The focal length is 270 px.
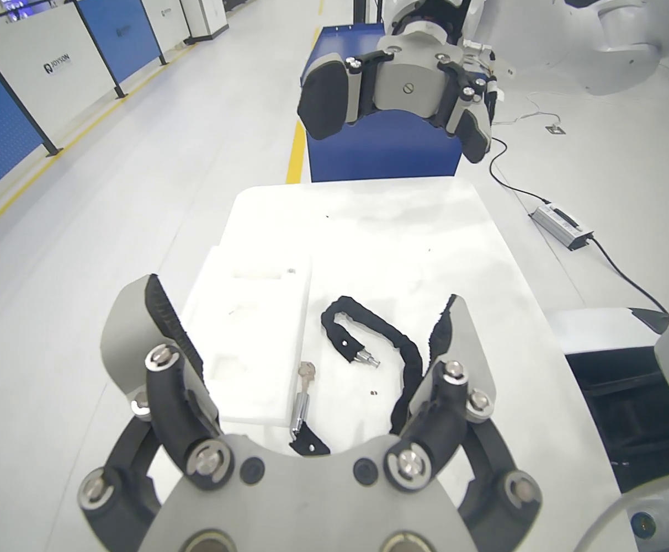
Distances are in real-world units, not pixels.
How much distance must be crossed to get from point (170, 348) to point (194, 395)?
1.8 centimetres

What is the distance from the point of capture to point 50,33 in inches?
83.54

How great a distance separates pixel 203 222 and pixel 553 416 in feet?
5.539

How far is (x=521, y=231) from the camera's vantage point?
142.4 cm

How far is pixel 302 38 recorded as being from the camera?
4115 millimetres

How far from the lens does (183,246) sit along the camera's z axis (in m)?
1.416

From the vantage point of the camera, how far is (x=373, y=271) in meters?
0.509

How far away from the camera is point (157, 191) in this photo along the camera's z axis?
5.811ft

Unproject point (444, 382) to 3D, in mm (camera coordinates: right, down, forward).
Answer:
(34, 33, 82)

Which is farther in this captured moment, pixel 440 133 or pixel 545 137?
pixel 545 137

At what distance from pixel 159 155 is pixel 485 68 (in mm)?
2582

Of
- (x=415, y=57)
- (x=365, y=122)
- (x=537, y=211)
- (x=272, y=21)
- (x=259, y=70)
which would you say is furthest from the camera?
(x=272, y=21)

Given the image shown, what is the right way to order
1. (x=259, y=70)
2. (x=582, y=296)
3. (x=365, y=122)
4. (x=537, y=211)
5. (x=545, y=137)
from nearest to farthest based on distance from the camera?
(x=365, y=122)
(x=582, y=296)
(x=537, y=211)
(x=545, y=137)
(x=259, y=70)

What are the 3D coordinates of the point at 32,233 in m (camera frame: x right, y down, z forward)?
(-2.094, -0.303, 1.557)

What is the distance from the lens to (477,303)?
460 mm

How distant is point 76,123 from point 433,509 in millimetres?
4426

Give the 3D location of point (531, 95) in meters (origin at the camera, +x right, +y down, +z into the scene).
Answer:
(1.833, -1.681, 2.490)

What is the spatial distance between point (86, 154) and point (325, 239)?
3.033 metres

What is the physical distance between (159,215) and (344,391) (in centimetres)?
176.6

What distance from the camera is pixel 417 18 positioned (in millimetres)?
234

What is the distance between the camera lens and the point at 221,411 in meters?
0.317

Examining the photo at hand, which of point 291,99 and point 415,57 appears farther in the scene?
point 291,99

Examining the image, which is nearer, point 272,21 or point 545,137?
point 545,137
